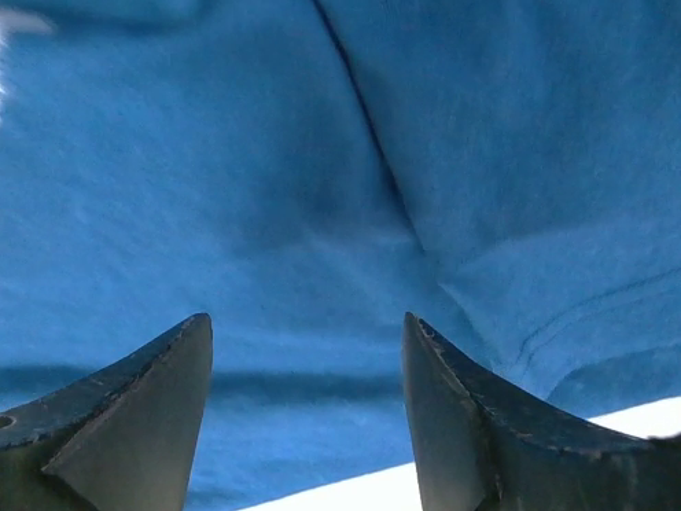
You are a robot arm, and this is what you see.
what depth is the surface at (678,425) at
24.1 centimetres
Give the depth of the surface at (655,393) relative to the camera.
22.1 centimetres
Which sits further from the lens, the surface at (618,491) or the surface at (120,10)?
The surface at (120,10)
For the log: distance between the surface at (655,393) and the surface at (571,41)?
15.6 centimetres
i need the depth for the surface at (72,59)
13.1 centimetres
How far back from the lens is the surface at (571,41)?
13.4 centimetres
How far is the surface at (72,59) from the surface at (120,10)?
1.8 centimetres
